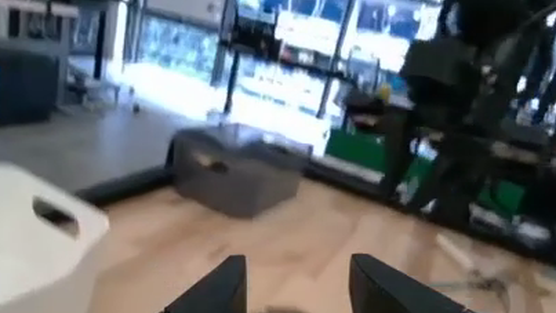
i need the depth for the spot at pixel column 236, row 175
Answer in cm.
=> 55.6
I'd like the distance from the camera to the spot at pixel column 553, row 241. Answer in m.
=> 0.675
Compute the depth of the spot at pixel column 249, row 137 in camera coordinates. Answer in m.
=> 0.760
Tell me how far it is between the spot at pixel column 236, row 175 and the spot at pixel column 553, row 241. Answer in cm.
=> 49.0
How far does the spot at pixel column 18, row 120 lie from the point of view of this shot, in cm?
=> 310.9
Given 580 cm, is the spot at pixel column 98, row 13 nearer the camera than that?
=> Yep
